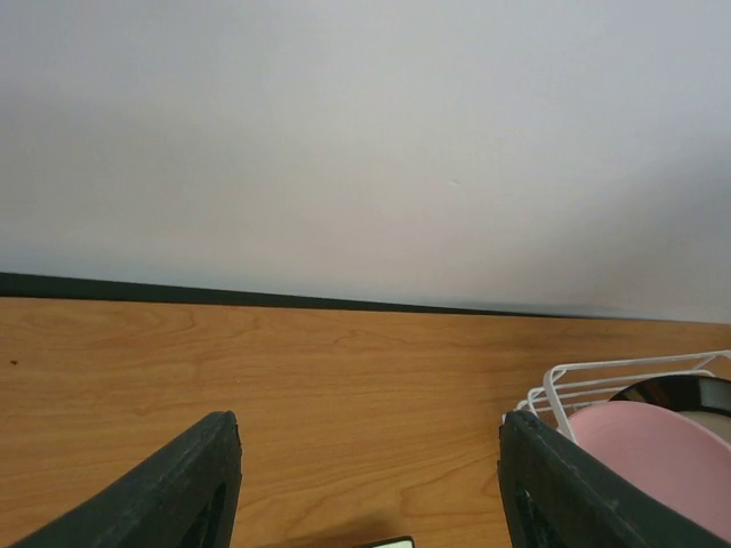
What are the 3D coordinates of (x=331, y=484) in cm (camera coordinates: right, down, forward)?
(-2.6, 18.3, 38.9)

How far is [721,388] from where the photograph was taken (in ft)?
1.218

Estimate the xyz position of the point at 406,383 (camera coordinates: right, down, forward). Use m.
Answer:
(0.047, 0.114, 0.472)

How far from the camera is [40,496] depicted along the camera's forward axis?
314 mm

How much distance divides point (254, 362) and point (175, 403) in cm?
7.7

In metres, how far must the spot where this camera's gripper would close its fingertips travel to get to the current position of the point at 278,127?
0.254

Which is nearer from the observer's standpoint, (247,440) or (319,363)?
(247,440)

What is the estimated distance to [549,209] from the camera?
0.418 m

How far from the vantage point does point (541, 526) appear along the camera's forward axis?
77 mm

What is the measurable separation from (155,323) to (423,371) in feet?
0.900

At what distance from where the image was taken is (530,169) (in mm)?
368

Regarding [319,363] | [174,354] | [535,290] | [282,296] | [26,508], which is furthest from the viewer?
[535,290]

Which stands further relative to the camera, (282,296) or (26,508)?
(282,296)

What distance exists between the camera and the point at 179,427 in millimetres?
371

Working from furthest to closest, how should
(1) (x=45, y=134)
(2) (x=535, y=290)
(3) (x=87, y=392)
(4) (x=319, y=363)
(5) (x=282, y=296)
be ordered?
(2) (x=535, y=290) → (5) (x=282, y=296) → (4) (x=319, y=363) → (3) (x=87, y=392) → (1) (x=45, y=134)

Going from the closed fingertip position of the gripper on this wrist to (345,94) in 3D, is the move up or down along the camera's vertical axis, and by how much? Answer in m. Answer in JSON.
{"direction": "up", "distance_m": 0.151}

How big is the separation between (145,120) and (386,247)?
0.772 ft

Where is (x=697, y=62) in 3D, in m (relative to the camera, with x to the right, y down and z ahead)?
(0.225, -0.143, 0.297)

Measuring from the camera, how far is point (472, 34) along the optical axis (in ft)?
0.858

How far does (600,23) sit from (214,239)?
32.6 centimetres

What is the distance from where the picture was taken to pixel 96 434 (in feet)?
1.136

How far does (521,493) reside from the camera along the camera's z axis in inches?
3.24

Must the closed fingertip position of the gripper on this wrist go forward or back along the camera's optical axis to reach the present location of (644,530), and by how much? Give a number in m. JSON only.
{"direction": "back", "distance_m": 0.044}

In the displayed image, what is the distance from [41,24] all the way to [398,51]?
0.627ft

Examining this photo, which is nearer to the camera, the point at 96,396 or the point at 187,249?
the point at 96,396

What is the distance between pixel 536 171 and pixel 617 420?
223mm

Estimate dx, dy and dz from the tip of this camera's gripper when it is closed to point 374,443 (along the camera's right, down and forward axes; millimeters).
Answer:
(10, 125, 328)
